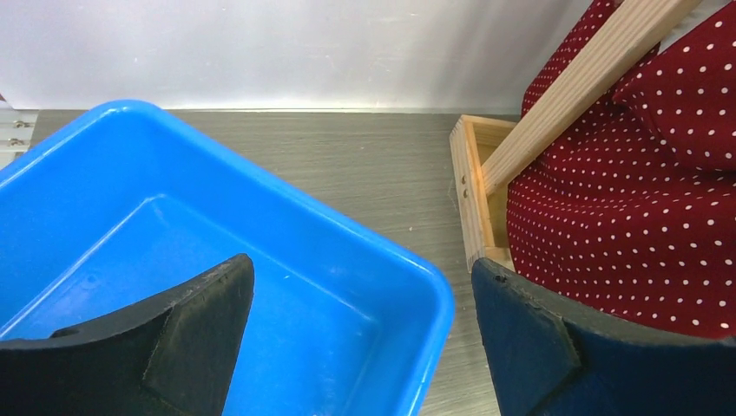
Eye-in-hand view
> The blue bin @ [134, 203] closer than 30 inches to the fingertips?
yes
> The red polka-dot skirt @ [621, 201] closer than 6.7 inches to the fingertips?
no
